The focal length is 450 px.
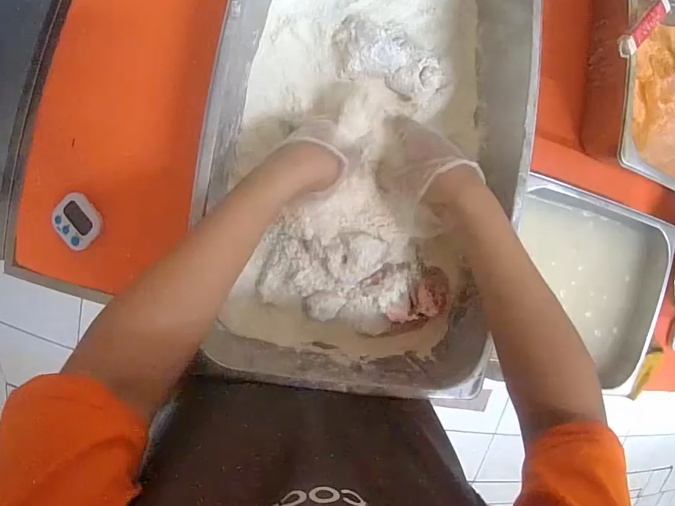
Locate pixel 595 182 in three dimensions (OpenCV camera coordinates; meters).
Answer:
(0.394, -0.103, 0.601)

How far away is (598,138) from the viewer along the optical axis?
0.602 metres

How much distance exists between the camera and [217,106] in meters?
0.394

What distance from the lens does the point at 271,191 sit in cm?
39.1

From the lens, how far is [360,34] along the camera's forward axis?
0.484 metres

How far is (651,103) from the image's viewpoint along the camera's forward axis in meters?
0.560

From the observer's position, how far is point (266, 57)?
1.650 ft

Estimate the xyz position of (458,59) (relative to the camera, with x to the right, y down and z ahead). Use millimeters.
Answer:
(165, -258, 551)

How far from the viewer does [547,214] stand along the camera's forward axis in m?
0.544

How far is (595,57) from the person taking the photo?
0.581m

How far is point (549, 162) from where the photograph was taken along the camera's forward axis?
0.606m

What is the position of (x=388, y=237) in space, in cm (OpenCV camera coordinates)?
(5.5, -1.6, 48.0)
